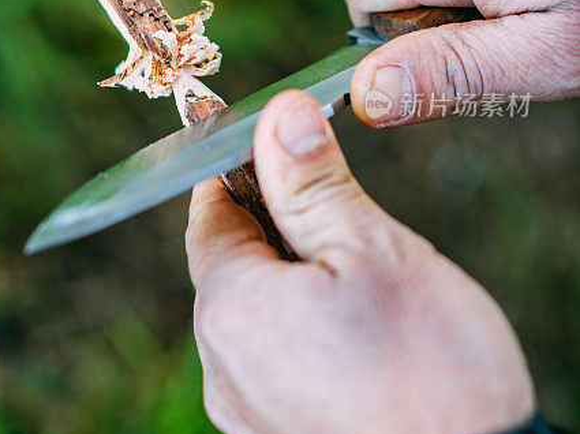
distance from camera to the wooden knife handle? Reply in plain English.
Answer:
Estimated at 33.9 cm.
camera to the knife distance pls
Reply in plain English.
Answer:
26.8 cm from the camera.
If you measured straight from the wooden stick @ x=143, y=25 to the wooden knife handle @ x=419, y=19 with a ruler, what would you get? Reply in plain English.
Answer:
I get 10.9 cm.
